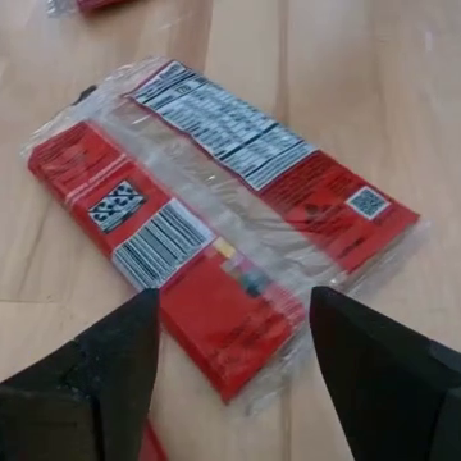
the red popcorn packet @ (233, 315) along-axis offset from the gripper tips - 31 millimetres
